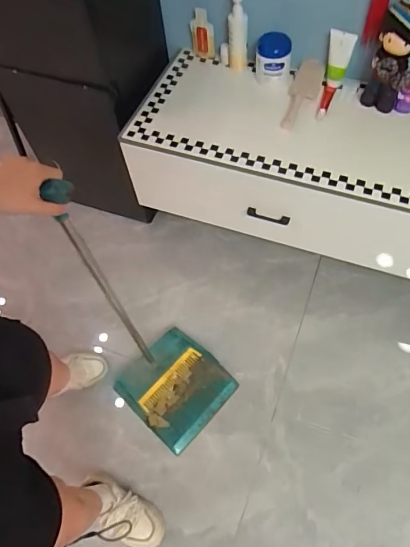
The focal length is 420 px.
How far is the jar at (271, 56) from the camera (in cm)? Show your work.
Edges: (273, 31), (273, 81)
Real span ~ 13.1 cm
Span in the image = 81 - 31 = 50 px
Depth = focal length * real span / span in the image = 420 * 13.1 / 50 = 110.0 cm
